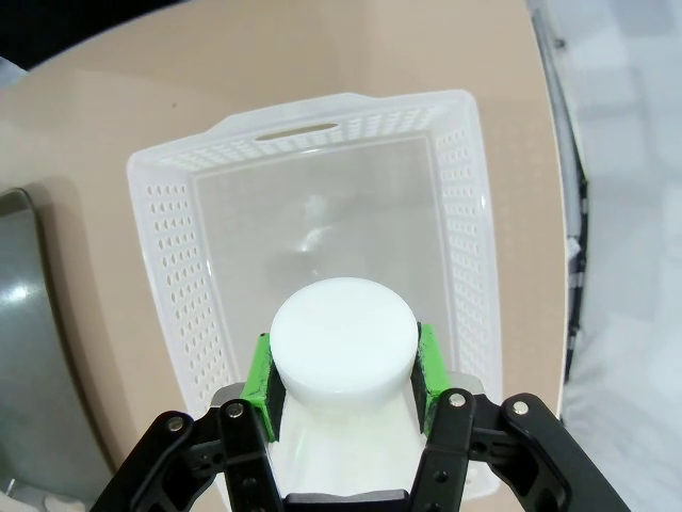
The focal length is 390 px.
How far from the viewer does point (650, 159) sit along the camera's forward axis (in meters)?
0.808

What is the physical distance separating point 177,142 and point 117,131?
12.1cm

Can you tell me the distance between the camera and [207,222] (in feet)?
0.950

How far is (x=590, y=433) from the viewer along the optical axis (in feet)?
3.738

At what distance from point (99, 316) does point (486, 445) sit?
13.21 inches

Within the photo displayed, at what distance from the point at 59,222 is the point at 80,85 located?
127 mm

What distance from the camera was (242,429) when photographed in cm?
9.7

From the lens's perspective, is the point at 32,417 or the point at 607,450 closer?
the point at 32,417

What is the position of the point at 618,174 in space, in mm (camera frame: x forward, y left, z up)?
(932, -826, 270)

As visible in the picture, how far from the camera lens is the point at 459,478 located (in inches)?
3.10

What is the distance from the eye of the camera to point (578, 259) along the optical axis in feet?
3.805

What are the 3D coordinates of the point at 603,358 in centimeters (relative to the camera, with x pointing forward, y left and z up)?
(108.0, -88.5, -31.9)

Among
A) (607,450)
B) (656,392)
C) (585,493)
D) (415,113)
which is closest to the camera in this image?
(585,493)

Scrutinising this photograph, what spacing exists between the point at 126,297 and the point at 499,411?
308mm

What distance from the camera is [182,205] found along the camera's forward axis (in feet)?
0.883

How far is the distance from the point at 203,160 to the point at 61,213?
16.7 cm

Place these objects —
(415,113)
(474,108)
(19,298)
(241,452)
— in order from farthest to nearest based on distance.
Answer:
(19,298) → (415,113) → (474,108) → (241,452)

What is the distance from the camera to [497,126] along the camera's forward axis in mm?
281

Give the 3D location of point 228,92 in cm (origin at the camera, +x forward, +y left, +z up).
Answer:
(27.4, 8.9, 13.4)

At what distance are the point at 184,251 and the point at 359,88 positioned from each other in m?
0.178

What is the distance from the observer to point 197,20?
0.261 metres

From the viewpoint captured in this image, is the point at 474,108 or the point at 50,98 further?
the point at 50,98

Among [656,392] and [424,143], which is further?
[656,392]
